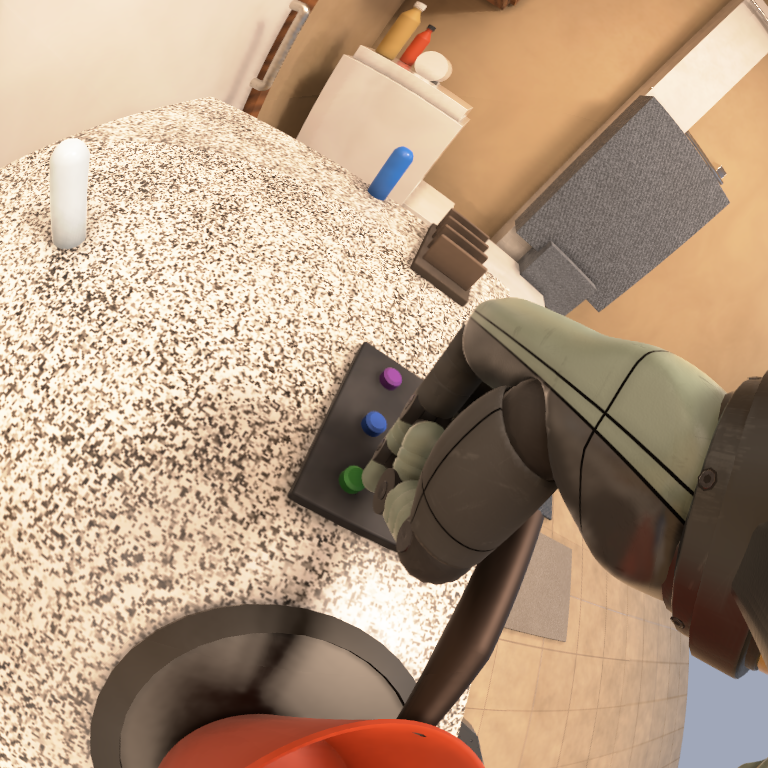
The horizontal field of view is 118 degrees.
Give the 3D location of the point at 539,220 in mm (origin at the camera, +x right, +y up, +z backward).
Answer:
(637, 670, -1329)

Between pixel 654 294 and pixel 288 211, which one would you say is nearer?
pixel 288 211

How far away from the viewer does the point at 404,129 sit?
3.076 feet

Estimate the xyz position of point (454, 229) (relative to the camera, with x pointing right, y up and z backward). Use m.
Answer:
(0.092, 0.201, -0.448)

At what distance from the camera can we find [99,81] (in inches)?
11.76

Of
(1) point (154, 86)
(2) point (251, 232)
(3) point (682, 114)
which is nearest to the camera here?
(2) point (251, 232)

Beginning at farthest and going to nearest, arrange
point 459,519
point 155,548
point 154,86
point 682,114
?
point 682,114 > point 154,86 > point 155,548 > point 459,519

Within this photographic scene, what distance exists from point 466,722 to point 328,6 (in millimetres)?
2107

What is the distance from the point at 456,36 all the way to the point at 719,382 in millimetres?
2500

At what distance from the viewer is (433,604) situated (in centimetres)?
21.7

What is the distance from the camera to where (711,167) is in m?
0.94

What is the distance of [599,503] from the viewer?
6.3 centimetres

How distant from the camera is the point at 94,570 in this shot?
127 millimetres

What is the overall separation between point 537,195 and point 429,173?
20.07 inches

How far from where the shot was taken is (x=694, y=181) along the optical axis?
0.96 m

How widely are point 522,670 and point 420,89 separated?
211.3 cm

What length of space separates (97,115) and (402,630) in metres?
0.75

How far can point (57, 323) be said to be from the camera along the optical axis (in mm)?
171

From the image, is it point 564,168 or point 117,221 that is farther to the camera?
point 564,168

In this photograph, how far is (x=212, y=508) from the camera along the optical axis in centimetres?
18.0

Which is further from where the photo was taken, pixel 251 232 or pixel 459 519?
pixel 251 232

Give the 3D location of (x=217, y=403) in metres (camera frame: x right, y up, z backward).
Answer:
(-0.103, -0.012, -0.213)

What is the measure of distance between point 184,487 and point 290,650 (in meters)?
0.10
